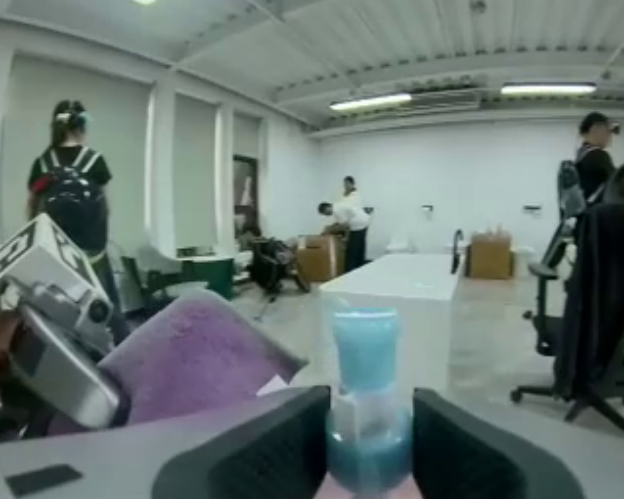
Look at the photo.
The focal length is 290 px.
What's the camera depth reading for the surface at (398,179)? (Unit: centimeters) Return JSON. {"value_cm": 466}
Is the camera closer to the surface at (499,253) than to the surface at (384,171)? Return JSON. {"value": true}
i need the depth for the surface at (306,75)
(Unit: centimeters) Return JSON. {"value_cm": 386}
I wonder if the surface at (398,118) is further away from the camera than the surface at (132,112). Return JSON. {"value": true}
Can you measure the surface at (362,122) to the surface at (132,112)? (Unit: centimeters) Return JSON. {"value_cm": 339}
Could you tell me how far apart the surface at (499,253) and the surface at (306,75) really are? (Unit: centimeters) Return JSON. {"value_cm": 373}
